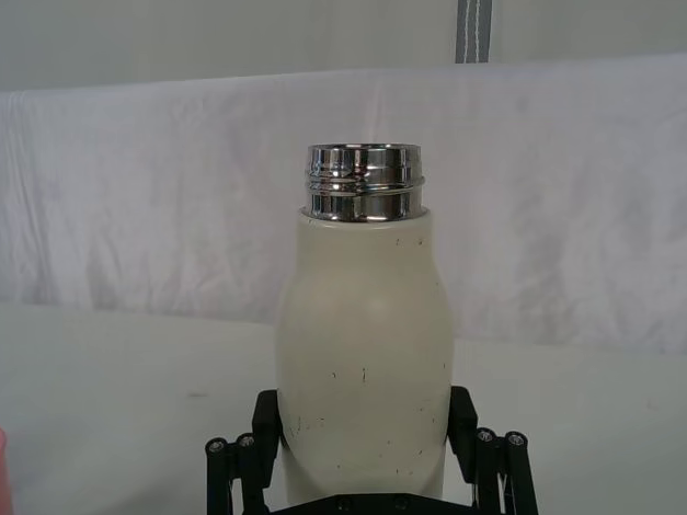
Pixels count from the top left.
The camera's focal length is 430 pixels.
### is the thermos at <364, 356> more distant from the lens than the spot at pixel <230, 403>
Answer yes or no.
No

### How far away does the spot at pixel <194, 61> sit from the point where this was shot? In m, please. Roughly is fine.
About 0.78 m

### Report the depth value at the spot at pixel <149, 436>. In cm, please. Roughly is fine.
About 35 cm

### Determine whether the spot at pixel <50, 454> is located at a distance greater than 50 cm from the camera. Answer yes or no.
No

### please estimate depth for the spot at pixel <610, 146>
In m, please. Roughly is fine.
About 0.47 m

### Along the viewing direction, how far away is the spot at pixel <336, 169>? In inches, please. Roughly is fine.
About 5 in

